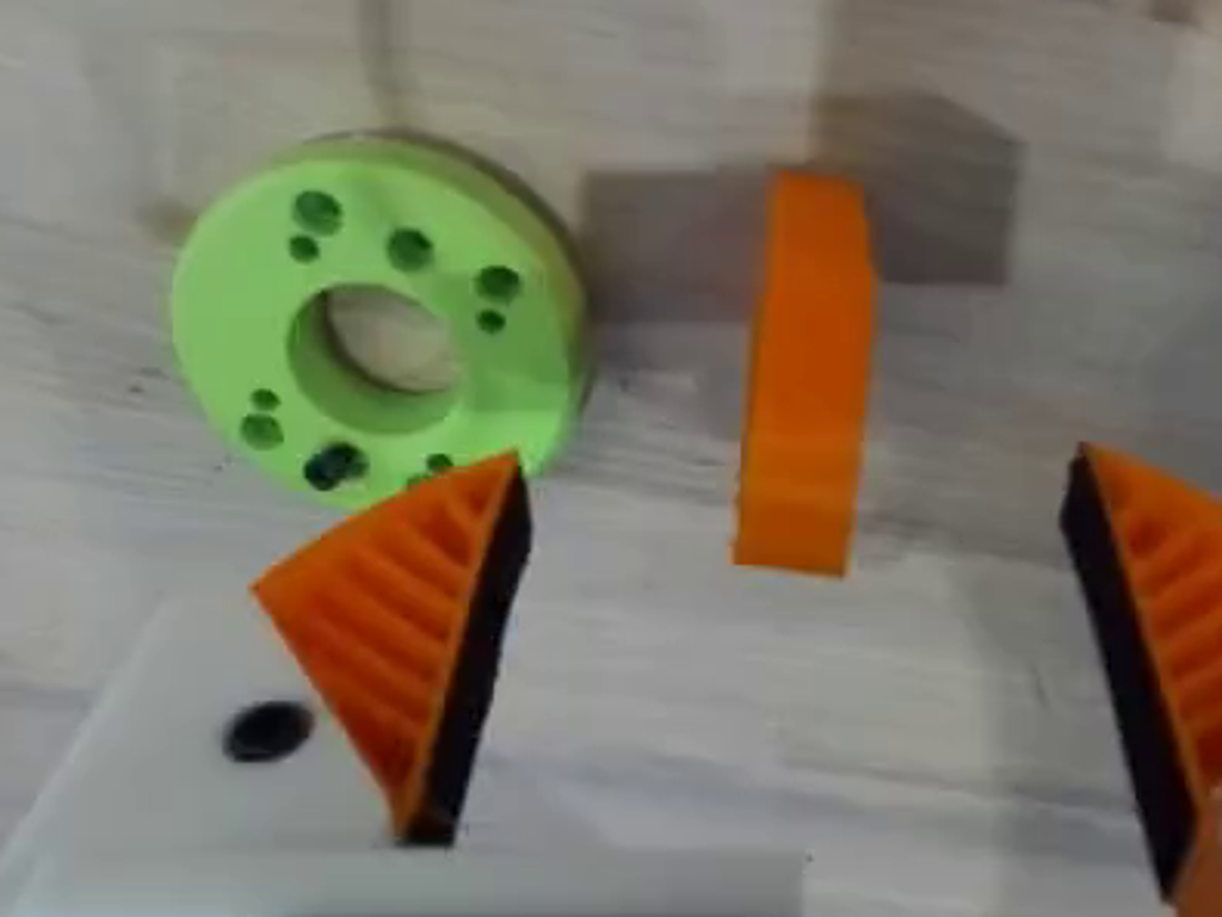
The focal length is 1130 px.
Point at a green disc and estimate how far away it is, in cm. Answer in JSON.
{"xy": [378, 211], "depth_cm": 22.8}
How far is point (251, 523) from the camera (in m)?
0.296
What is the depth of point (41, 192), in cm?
24.7
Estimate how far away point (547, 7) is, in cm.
22.6
